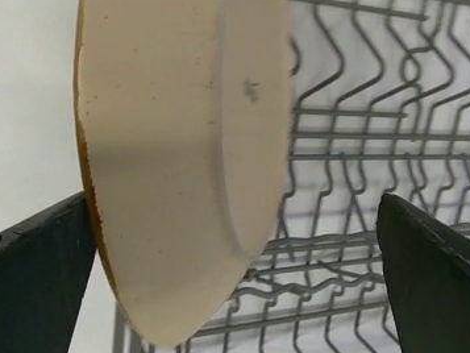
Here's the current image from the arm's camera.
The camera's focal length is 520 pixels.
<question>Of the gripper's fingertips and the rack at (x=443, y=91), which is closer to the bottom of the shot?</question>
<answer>The gripper's fingertips are closer to the bottom edge than the rack at (x=443, y=91).</answer>
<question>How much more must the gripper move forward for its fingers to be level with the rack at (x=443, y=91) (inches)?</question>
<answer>I'd say 7.7 in.</answer>
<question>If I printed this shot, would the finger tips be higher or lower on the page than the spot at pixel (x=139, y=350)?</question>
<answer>The finger tips are higher in the shot.</answer>
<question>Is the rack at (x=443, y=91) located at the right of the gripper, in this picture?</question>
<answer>yes</answer>
